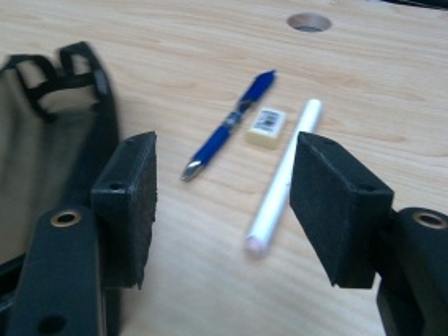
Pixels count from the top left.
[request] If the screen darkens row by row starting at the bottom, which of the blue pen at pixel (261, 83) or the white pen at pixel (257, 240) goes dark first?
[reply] the white pen
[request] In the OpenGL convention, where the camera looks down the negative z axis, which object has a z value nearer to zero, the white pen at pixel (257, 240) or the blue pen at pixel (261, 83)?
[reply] the white pen
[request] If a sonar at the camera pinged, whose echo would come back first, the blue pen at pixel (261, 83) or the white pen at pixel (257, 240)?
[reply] the white pen
